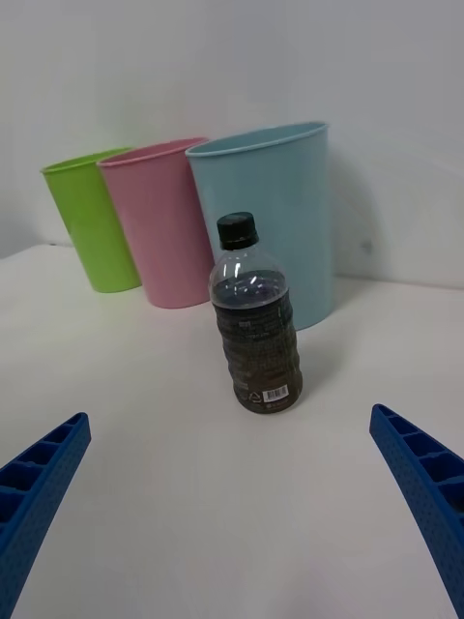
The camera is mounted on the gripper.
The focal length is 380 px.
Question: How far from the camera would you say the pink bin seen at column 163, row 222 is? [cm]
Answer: Close to 52.0 cm.

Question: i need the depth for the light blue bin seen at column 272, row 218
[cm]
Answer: Approximately 40.3 cm.

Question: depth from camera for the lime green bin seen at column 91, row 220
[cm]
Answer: 62.0 cm, roughly.

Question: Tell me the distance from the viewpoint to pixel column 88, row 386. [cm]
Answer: It's 45.8 cm away.

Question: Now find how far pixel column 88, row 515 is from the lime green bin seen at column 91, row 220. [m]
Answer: Around 0.459 m.

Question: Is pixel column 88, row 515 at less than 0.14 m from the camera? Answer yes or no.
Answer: no

